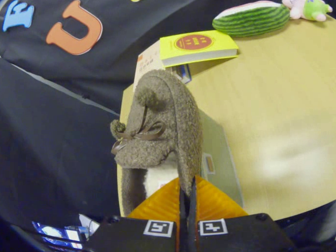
Which is closer to the camera if you compare the table at pixel (x=308, y=106) and the spot at (x=133, y=216)? Answer in JSON. -> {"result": "spot at (x=133, y=216)"}
Estimate the real-world distance between the spot at (x=94, y=101) and the desk at pixel (x=287, y=150). Measure in mm. Answer in JSON. -> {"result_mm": 1227}
camera to the desk at pixel (x=287, y=150) distance pls
Measure in mm. Answer in JSON. -> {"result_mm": 285}
